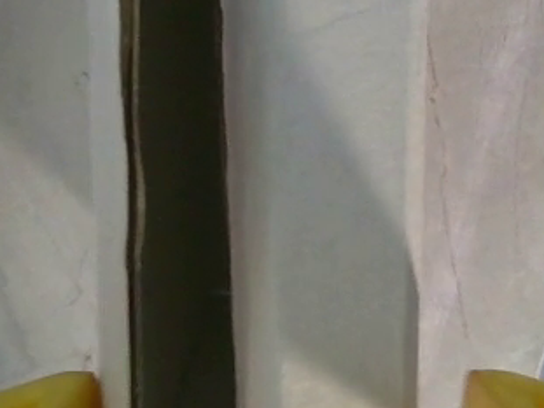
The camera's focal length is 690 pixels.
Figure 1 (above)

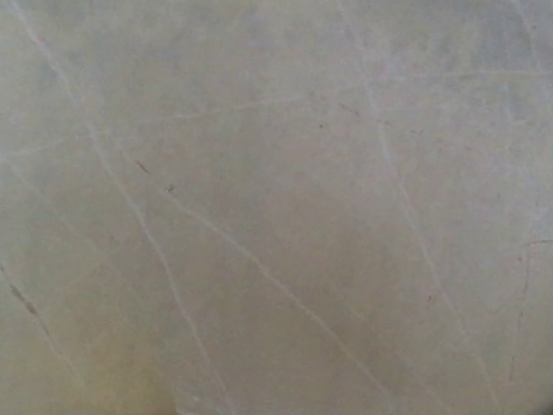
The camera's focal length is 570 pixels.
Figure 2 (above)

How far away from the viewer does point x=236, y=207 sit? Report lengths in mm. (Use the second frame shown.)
84 mm from the camera.
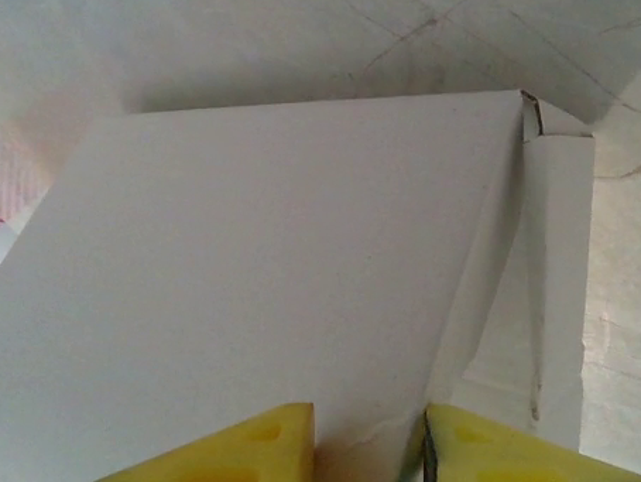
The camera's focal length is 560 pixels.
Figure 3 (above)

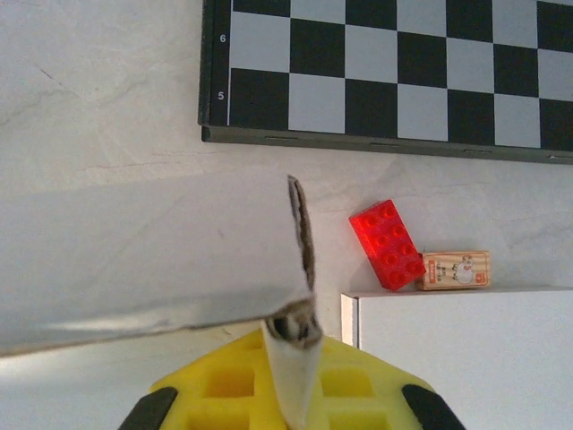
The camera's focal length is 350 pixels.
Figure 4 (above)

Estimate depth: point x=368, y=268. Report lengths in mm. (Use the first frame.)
Approximately 81 mm.
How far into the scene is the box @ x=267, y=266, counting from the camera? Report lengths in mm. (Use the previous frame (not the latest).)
130 mm or so.
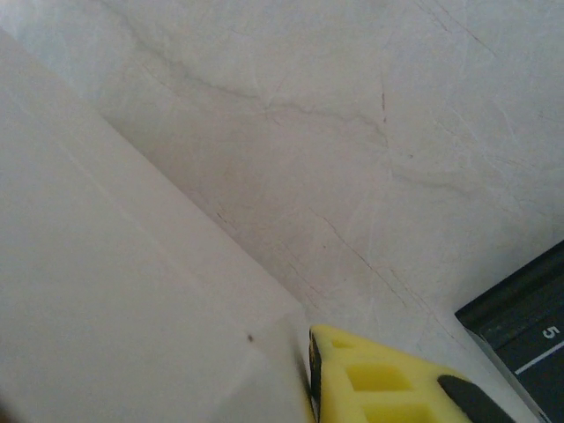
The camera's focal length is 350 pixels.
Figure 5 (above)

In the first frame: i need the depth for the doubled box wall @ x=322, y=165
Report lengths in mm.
78 mm or so.
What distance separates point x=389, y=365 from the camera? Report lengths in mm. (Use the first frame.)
Maybe 83 mm.
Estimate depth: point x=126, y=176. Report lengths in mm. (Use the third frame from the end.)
The depth is 189 mm.
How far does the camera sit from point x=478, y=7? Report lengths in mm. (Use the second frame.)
The depth is 85 mm.
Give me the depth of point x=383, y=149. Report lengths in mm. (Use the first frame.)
The depth is 79 mm.
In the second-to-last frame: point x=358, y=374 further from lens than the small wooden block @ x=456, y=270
no
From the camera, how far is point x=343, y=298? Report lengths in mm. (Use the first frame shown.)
I'd say 81 mm.
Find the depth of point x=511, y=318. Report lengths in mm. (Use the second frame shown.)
I'd estimate 100 mm.
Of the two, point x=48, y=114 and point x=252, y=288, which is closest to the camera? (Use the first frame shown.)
Point x=252, y=288, it seems.
